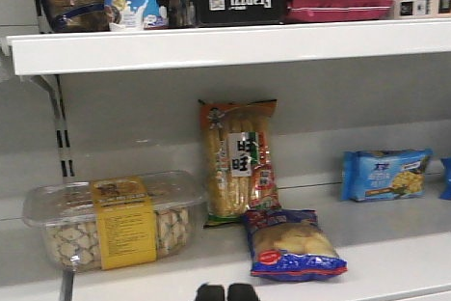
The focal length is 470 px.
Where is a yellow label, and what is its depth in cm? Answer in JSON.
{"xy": [122, 203], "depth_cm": 60.8}
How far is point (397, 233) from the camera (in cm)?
71.2
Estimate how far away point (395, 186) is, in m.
0.836
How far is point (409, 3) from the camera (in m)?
0.529
